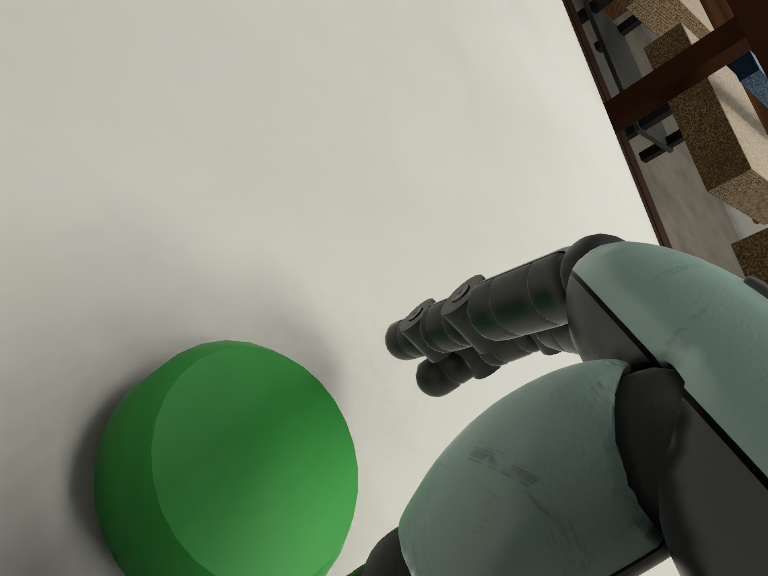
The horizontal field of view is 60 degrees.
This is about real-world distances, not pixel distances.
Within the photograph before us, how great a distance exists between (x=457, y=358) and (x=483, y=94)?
23.2 cm

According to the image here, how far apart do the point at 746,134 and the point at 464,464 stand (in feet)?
5.13

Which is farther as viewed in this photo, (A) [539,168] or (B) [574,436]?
(A) [539,168]

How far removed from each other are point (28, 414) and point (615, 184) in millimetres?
404

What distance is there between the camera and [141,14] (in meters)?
0.22

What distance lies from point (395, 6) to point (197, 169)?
0.19 metres

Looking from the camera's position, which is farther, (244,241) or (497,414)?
(244,241)

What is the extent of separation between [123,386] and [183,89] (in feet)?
0.34

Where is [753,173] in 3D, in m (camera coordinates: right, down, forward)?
(0.725, -0.225, 1.312)

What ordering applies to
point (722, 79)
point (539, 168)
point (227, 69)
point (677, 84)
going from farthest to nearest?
point (722, 79) → point (677, 84) → point (539, 168) → point (227, 69)

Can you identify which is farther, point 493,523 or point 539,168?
point 539,168

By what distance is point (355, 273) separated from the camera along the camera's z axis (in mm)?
236

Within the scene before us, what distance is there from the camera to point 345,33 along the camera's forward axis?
29.9 centimetres

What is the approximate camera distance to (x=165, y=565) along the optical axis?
0.443 feet

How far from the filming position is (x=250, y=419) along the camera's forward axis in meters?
0.16

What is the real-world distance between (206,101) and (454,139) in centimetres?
14.2

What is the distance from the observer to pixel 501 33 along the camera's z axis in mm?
430

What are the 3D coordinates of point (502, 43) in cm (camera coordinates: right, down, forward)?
(7.5, -15.5, 42.4)

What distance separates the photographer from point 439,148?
313 mm

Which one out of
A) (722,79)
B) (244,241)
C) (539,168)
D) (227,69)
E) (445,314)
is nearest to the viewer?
(445,314)

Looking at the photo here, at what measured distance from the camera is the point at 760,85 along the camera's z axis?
4.374 ft

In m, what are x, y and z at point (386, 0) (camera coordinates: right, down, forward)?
(0.001, -0.146, 0.340)

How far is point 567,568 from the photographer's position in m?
0.07
